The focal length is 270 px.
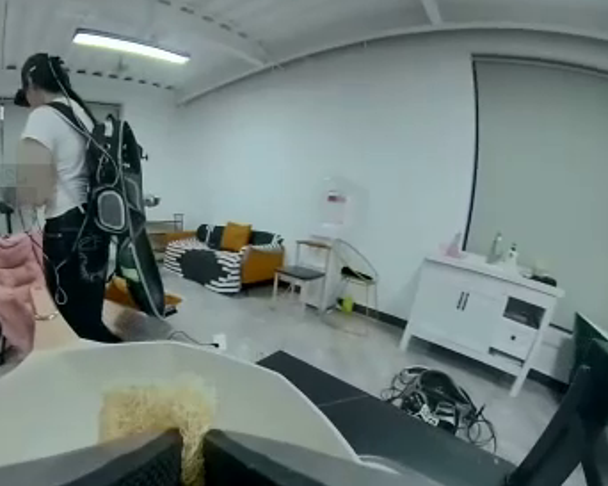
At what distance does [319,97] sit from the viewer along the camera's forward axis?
305.7 centimetres

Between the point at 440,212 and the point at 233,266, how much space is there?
208.2 centimetres

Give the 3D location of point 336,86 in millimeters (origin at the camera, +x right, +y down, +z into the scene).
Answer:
(432, -1669, 2945)

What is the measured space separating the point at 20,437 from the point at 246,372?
22.3 centimetres

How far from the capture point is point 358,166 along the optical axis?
114.57 inches

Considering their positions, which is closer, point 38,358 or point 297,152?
point 38,358

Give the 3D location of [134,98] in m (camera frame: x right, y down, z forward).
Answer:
(-2.399, -2.413, 3.529)

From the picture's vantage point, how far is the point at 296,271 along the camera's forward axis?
8.639 ft

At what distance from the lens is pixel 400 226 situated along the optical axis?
2729mm

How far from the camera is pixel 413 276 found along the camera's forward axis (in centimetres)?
267.3

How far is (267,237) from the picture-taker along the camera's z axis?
342.9 cm

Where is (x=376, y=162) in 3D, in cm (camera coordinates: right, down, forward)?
(72.0, -78.1, 281.8)

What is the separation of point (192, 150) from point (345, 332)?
3.578m

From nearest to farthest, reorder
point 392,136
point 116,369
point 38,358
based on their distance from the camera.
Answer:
point 38,358
point 116,369
point 392,136

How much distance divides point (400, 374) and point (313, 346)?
673 mm

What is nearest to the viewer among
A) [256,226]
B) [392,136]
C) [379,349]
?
[379,349]

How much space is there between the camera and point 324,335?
2275 millimetres

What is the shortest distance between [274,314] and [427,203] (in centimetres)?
174.9

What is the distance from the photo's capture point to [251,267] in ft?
9.842

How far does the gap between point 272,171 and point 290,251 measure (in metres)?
1.010

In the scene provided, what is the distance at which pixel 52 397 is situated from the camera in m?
0.146

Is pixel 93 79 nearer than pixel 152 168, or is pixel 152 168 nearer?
pixel 93 79

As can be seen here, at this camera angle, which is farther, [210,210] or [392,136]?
[210,210]
